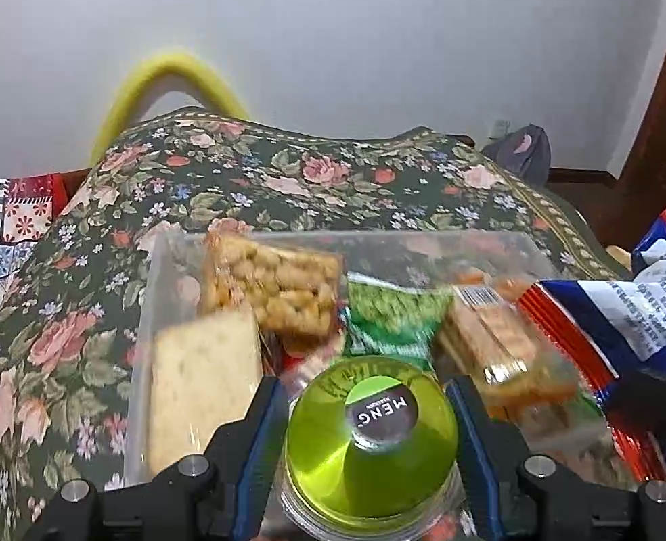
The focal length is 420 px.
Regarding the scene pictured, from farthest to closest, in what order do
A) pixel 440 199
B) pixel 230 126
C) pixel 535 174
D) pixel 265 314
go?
pixel 535 174 > pixel 230 126 > pixel 440 199 > pixel 265 314

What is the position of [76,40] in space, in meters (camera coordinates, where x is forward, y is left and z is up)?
(0.948, 0.801, 0.700)

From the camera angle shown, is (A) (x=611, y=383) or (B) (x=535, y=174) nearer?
(A) (x=611, y=383)

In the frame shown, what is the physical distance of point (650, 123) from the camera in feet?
4.990

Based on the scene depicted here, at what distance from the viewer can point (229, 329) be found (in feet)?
0.599

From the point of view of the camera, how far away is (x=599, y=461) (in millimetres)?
218

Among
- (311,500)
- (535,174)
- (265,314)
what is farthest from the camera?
(535,174)

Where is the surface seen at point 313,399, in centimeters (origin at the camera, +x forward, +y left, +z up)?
(9.4, 0.5, -3.0)

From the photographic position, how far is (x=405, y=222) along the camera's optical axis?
45.0cm

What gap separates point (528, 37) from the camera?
129.4 centimetres

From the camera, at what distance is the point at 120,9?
93.8 centimetres

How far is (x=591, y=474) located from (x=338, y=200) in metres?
0.378

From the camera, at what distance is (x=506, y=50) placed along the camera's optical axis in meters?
1.323

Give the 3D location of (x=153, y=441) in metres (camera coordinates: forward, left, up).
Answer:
(0.149, 0.075, -0.069)

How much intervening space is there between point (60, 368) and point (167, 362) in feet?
0.428

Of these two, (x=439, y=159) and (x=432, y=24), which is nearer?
(x=439, y=159)

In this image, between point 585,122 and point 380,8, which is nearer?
point 380,8

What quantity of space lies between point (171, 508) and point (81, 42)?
138.2cm

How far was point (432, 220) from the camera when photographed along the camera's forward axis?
461 mm

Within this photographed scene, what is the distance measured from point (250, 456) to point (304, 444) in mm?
13

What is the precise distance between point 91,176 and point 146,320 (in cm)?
35.5

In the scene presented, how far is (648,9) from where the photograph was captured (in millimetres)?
1224

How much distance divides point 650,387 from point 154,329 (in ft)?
0.652
